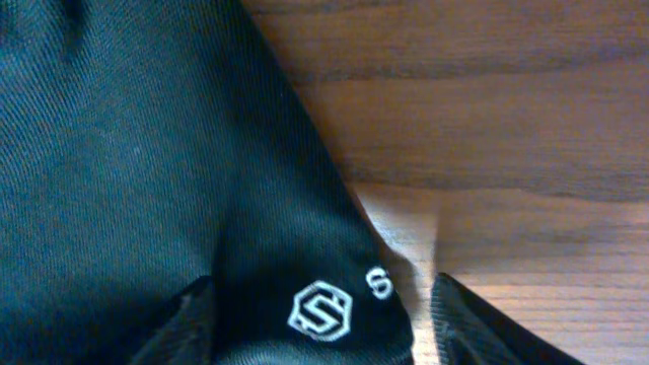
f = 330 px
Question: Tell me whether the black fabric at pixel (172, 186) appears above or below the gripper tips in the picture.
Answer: Above.

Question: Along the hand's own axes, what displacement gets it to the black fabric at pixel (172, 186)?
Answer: 4.2 centimeters to the left, 3.1 centimeters up, 1.2 centimeters forward.

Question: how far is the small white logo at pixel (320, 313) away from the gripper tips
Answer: Roughly 0.4 centimeters.

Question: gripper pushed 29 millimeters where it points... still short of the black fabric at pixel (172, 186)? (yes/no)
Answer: No.

